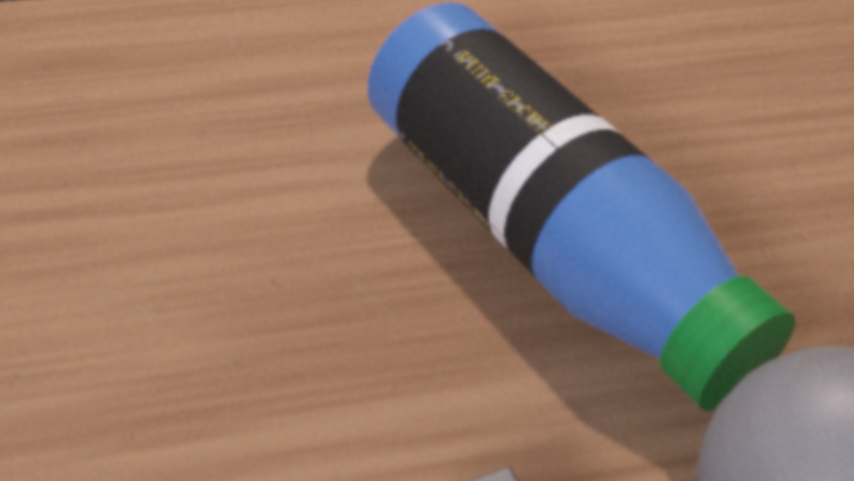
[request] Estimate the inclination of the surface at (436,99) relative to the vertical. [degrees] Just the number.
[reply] 39
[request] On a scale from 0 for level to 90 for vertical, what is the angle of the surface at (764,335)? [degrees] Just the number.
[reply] 89
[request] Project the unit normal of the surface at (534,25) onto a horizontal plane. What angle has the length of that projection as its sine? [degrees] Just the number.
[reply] 0
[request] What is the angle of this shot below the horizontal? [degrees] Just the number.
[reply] 47
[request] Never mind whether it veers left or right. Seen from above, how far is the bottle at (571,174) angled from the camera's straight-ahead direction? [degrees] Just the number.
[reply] 36
